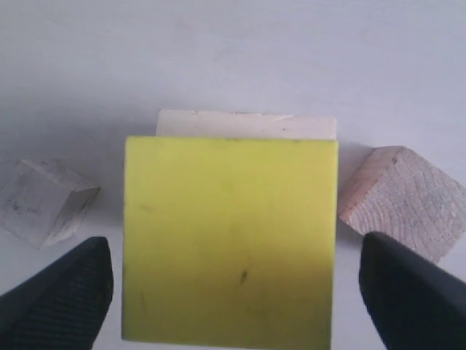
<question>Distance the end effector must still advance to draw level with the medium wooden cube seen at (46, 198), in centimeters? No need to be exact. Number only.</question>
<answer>9</answer>
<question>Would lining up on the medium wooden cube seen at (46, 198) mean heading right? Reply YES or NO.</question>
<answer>NO.</answer>
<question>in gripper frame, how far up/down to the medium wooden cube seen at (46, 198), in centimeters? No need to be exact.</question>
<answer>2 down</answer>
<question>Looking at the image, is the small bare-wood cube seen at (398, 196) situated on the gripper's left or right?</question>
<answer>right</answer>
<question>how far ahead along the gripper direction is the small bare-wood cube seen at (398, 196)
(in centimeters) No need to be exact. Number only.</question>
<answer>6</answer>
